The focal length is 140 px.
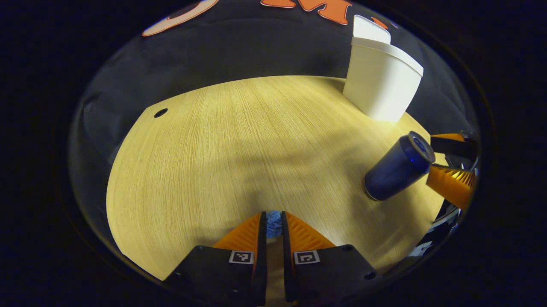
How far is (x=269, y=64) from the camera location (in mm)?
255
